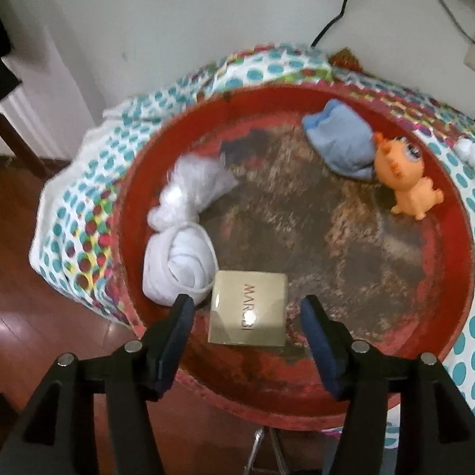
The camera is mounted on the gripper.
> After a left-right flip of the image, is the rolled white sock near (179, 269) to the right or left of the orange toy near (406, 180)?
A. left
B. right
B
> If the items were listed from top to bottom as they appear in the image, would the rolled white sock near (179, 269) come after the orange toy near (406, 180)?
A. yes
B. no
A
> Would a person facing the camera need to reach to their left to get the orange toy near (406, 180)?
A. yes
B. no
A
